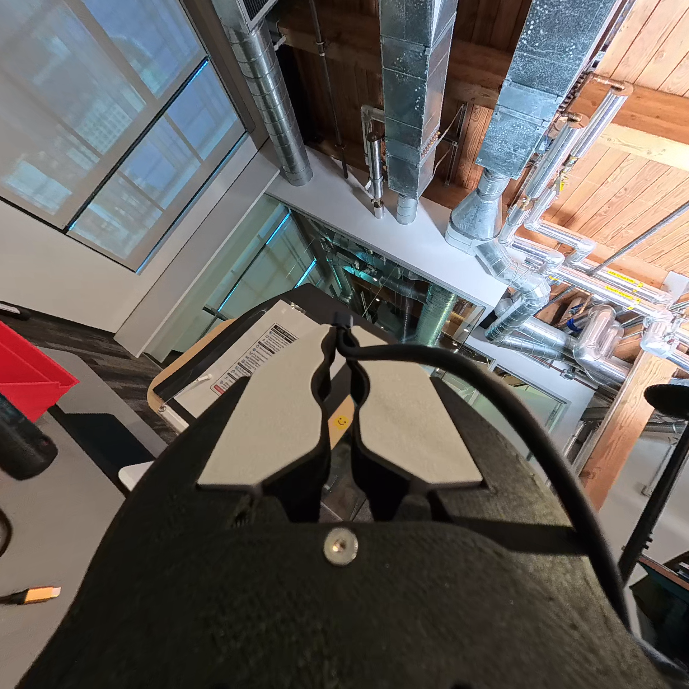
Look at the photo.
(1) quick check: the point at column 28, row 389 or the point at column 527, row 325 closer to cam?
Solution: point at column 28, row 389
(2) Checking: how far is the point at column 450, row 114 from my camera right now (m)? Leave out the unit.
Solution: 2.47
(3) For the point at column 492, row 28 and the point at column 665, row 609, whose distance to the camera is larger?
Solution: point at column 492, row 28
(4) At what distance from the camera does the point at column 190, row 418 appear (m)? Leave out the unit.
Solution: 0.50
